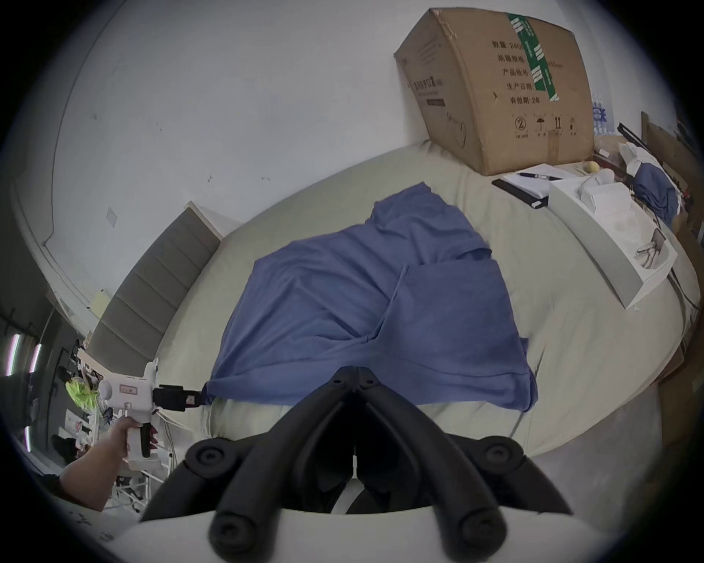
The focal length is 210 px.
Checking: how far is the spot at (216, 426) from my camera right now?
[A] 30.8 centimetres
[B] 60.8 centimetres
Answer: A
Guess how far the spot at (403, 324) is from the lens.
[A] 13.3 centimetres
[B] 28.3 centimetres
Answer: B
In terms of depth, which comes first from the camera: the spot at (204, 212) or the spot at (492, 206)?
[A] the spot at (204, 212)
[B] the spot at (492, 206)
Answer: B
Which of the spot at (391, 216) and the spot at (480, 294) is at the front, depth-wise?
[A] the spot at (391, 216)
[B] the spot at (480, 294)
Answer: B
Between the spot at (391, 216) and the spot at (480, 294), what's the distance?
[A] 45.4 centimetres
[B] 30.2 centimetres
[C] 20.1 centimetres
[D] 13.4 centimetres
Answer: B
